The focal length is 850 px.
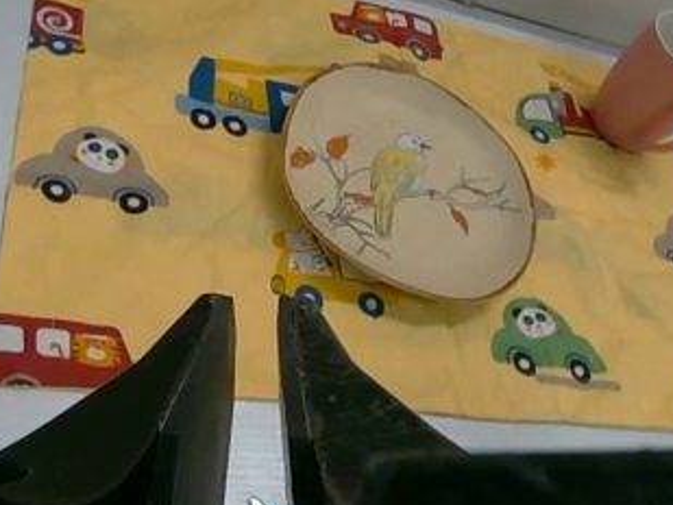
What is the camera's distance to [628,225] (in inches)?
27.25

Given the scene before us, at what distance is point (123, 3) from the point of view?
59.9cm

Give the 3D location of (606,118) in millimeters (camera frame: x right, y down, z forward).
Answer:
(229, -115, 735)

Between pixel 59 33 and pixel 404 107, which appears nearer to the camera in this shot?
pixel 59 33

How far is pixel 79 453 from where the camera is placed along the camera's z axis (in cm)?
7.8

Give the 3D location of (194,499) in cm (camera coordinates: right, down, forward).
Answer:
(-1.7, 2.9, 10.2)

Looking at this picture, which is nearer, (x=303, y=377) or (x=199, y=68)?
(x=303, y=377)

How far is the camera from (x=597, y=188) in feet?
2.305

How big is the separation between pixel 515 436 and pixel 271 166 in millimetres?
233

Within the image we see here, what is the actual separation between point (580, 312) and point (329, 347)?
535mm

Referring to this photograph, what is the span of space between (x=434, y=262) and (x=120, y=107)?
0.231 m

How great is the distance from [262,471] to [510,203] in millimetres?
283

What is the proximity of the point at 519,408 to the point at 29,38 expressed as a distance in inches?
15.68

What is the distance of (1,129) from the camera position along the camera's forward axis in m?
0.500

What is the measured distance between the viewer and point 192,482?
0.324 ft

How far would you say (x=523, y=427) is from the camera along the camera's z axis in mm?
544

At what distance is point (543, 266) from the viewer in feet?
2.057

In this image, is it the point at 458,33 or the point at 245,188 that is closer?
the point at 245,188

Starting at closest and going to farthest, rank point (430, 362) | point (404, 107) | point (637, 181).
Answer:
point (430, 362), point (404, 107), point (637, 181)

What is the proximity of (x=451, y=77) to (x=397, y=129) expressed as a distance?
0.104 metres

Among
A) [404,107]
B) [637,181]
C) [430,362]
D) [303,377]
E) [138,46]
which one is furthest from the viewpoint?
[637,181]

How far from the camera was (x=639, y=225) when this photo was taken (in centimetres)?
69.9

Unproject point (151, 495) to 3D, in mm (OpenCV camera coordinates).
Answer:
(-16, 21, 73)
